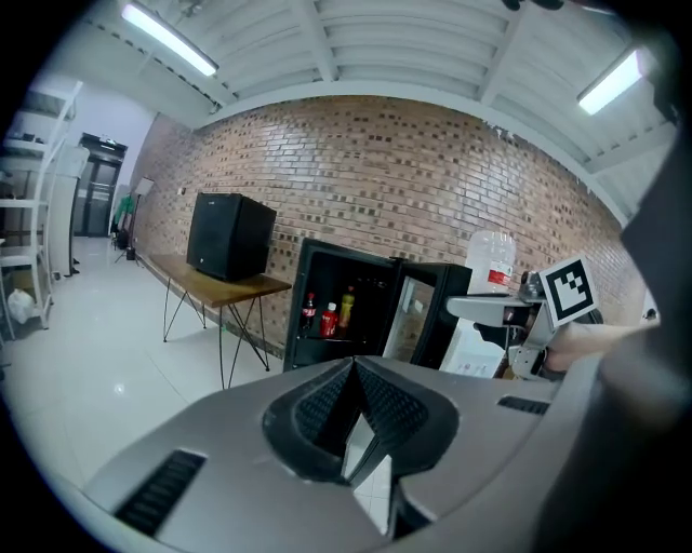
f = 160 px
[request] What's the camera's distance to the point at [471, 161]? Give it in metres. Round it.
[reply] 0.93 metres
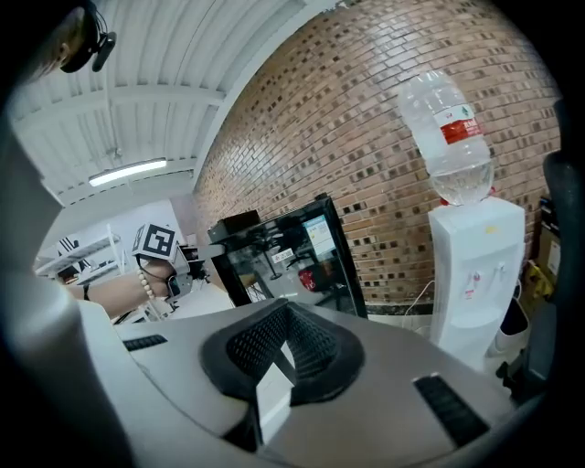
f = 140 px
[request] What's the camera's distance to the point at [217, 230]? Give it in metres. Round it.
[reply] 1.13 metres
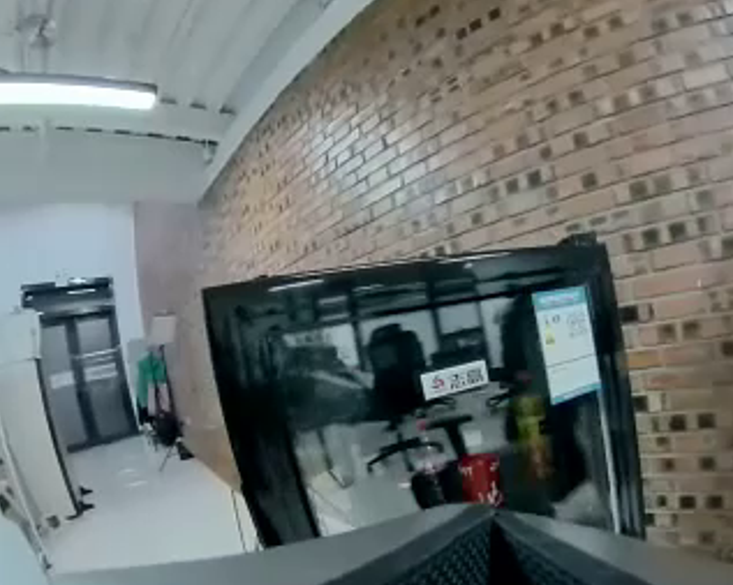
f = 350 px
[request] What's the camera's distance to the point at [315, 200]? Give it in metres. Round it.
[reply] 1.74 metres
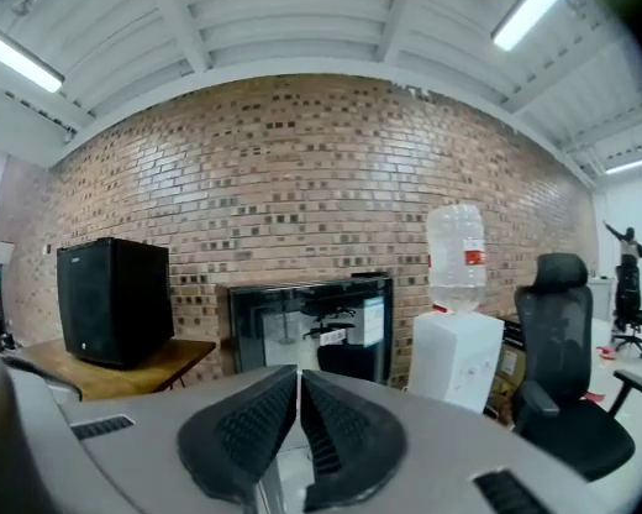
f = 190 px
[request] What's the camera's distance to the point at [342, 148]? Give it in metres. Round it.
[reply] 1.05 metres
